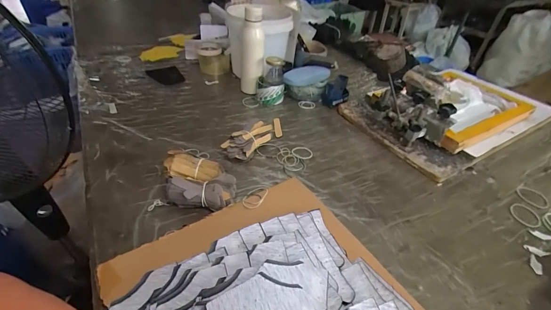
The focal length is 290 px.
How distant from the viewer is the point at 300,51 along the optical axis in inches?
36.78

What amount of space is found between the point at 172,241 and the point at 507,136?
828mm

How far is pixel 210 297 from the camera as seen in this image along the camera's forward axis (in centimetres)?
32.9

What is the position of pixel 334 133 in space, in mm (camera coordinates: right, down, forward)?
(156, -58, 756)

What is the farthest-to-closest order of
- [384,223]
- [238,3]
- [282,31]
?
[238,3] > [282,31] > [384,223]

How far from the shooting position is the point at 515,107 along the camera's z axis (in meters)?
0.772

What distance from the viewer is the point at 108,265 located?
0.411m

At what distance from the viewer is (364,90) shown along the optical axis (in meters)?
0.986

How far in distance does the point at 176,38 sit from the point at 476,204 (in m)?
1.156

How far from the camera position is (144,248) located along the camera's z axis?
43.7 cm

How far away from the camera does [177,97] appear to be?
823 mm

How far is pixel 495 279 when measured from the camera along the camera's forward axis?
1.465ft

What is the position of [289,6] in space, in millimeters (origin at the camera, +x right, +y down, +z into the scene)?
(47, -504, 971)

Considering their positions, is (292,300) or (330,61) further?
(330,61)

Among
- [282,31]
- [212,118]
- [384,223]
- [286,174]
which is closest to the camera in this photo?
[384,223]

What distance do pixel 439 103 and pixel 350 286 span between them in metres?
0.503

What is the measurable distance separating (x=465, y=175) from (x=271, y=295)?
1.770ft

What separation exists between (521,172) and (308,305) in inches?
24.76

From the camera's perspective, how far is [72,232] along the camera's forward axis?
827 millimetres

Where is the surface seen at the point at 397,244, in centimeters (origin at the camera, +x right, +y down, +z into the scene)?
(20.8, 15.3, 49.0)

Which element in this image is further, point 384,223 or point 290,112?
point 290,112

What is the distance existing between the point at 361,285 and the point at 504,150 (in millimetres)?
593
